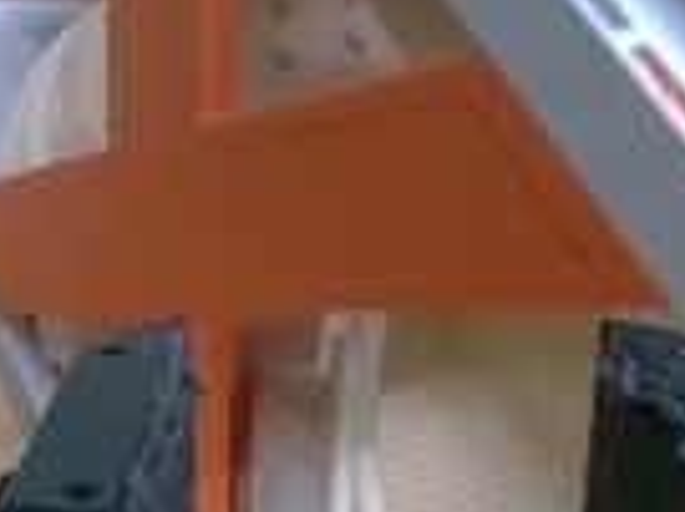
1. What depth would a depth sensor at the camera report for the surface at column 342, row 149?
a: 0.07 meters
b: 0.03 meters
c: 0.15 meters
c
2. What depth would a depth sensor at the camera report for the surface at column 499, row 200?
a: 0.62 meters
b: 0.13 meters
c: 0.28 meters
b
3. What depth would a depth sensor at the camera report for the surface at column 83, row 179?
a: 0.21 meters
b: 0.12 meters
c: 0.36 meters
a
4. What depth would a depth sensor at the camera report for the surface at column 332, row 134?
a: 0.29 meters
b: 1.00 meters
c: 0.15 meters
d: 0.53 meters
c
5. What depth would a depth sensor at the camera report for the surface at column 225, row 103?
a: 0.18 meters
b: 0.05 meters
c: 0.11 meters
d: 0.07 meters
a
